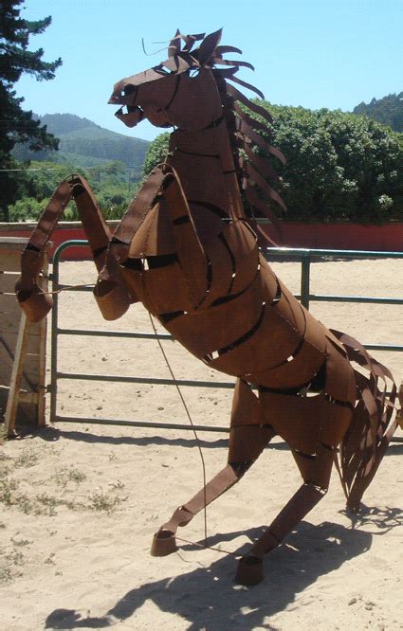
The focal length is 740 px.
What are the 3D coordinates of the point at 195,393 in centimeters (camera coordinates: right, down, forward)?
(-5, 72, 686)

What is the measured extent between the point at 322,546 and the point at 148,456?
5.64ft

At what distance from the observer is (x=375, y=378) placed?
4227mm

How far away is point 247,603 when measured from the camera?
11.2 feet

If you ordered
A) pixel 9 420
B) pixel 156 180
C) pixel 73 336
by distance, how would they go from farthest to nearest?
1. pixel 73 336
2. pixel 9 420
3. pixel 156 180

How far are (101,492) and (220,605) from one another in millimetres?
1521

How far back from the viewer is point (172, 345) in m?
8.40

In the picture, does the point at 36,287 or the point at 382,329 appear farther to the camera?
the point at 382,329

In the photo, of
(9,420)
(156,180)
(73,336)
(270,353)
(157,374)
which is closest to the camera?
(156,180)

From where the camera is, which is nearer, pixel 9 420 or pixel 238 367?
pixel 238 367

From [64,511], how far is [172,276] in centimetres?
202

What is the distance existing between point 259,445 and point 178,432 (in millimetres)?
1933

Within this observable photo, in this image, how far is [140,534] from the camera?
4.15 meters

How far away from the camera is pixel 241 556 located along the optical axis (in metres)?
3.73

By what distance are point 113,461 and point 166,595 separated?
6.08 ft

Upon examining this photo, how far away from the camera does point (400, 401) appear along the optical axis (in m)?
4.23

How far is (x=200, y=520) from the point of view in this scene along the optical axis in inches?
171

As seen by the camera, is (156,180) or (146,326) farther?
(146,326)

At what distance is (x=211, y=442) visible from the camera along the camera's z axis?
18.7 ft

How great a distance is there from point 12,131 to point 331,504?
2075cm

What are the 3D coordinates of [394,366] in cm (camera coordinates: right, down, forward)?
(196, 51, 752)

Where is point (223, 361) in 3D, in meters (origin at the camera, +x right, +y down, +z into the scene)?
(0.10, 0.22, 3.50)

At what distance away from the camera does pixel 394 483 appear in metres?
4.88
